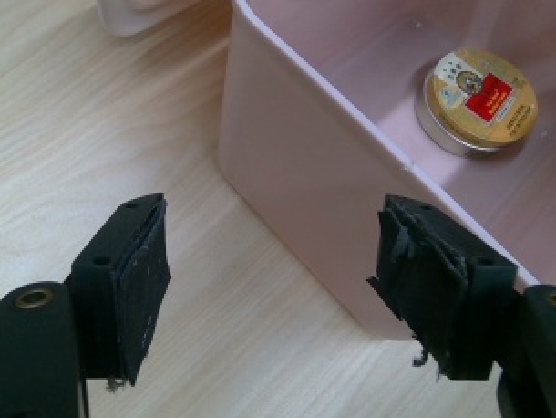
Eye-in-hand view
- What's the round gold candy tin's width?
- 69 mm.
- what's the real distance the box near [338, 48] to the round gold candy tin near [474, 103]
- 95 mm.
- Depth estimate for the round gold candy tin, please.
- 246 mm.
